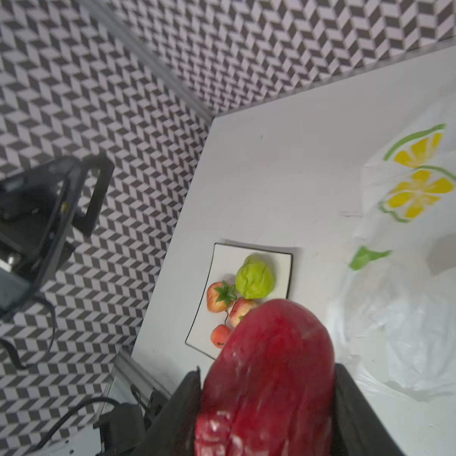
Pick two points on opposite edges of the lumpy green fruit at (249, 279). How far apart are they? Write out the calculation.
Real size: about 7.2 cm
Endpoints: (235, 286), (272, 269)
Size in the image = sqrt((272 - 235)^2 + (286 - 269)^2) = 41 px
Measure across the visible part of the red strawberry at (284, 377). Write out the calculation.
Real size: about 4.0 cm
Endpoints: (206, 377), (334, 377)
Size in the image = 334 - 206 = 128 px
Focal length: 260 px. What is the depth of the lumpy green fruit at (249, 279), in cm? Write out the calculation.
Depth = focal length * real size / size in the image = 260 * 7.2 / 41 = 45.7 cm
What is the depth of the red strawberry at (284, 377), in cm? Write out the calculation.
Depth = focal length * real size / size in the image = 260 * 4.0 / 128 = 8.1 cm
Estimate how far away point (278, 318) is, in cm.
8.7
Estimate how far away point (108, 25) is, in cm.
57.9
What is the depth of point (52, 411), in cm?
63.8
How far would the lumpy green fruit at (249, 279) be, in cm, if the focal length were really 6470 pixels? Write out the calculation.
Depth = focal length * real size / size in the image = 6470 * 7.2 / 41 = 1136.2 cm
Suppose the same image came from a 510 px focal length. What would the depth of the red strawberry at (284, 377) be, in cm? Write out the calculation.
Depth = focal length * real size / size in the image = 510 * 4.0 / 128 = 15.9 cm
